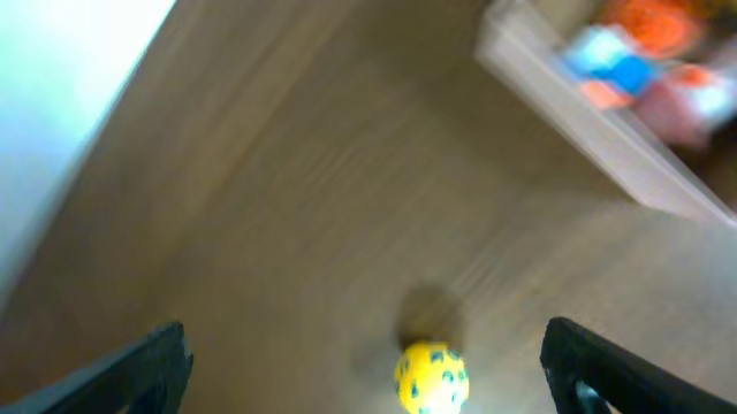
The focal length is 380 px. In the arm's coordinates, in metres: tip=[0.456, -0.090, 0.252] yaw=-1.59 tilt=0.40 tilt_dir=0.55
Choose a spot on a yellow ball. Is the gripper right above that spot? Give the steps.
Yellow ball: at (431, 375)
Where the gripper would land: (430, 211)
Error right in the image ≈ 0.009 m
Error up in the image ≈ -0.133 m
Image right, in the arm's axes = (cos(yaw), sin(yaw)) = (cos(-1.59), sin(-1.59)) = (-0.019, -1.000)
Image up, in the arm's axes = (-sin(yaw), cos(yaw)) = (1.000, -0.019)
Move = error right × image right + error up × image up = 0.009 × (-0.019, -1.000) + (-0.133) × (1.000, -0.019) = (-0.133, -0.006) m
Goal = tip + move = (0.456, -0.090) + (-0.133, -0.006) = (0.323, -0.096) m
Distance to move = √((-0.133)² + (-0.006)²) = 0.133 m
Lined up (within 0.02 m)? 0.133 ≥ 0.02, so no
